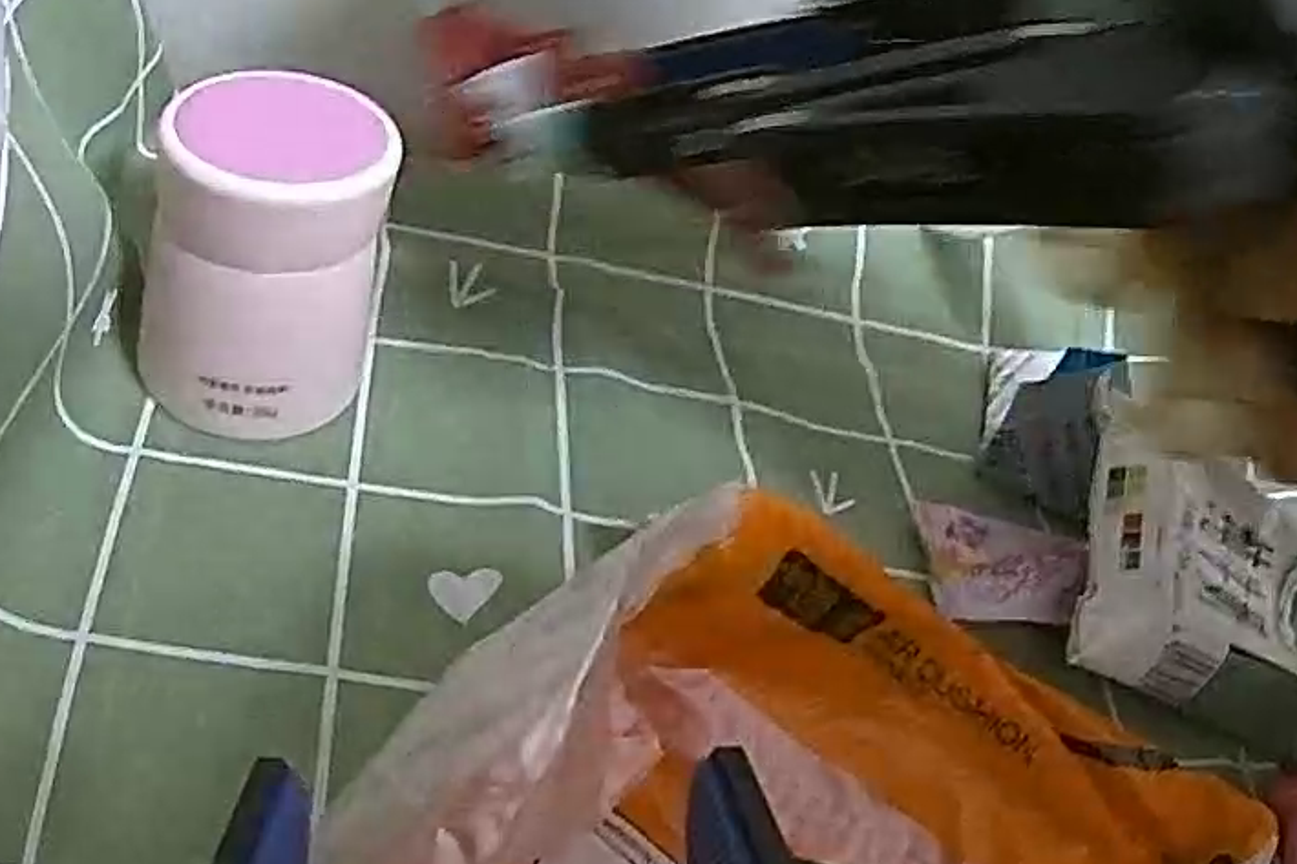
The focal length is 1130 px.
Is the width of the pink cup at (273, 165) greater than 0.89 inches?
yes
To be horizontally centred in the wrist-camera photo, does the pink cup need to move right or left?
right
